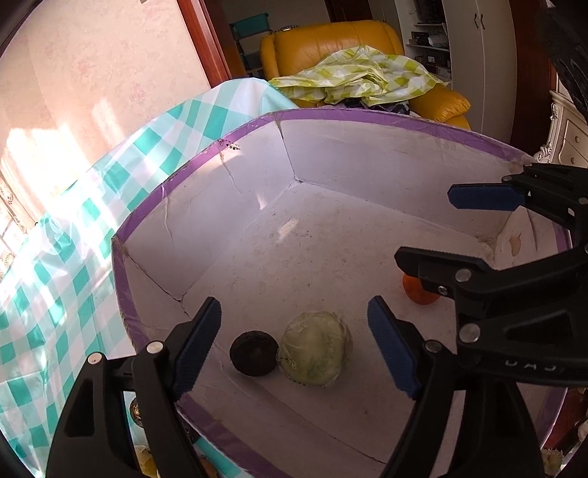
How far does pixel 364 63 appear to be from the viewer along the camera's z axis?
0.805 metres

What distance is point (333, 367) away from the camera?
140 mm

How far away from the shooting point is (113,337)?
23.4 centimetres

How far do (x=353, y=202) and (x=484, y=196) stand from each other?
183 mm

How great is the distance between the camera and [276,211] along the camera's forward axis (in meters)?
0.309

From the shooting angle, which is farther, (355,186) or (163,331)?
(355,186)

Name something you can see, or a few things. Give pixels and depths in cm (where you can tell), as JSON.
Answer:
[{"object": "avocado", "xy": [254, 353], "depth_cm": 16.9}, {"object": "teal-and-white checked cloth", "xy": [70, 279]}, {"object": "melon", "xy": [315, 353], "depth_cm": 14.7}]

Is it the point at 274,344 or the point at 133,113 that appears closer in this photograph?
the point at 274,344

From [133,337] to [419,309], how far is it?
21.4 centimetres

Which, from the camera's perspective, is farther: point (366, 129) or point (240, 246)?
point (240, 246)

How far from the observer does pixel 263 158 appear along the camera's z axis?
0.291 metres

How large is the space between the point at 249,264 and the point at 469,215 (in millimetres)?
253

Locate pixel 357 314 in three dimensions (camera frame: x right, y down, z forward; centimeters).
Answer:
(5.6, 6.7, 19.3)

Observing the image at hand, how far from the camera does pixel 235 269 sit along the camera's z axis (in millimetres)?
261

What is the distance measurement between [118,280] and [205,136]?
309 mm

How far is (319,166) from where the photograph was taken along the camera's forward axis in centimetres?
29.7

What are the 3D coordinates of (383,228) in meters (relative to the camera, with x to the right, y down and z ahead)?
(0.101, -0.012, 0.248)

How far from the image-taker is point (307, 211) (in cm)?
29.6
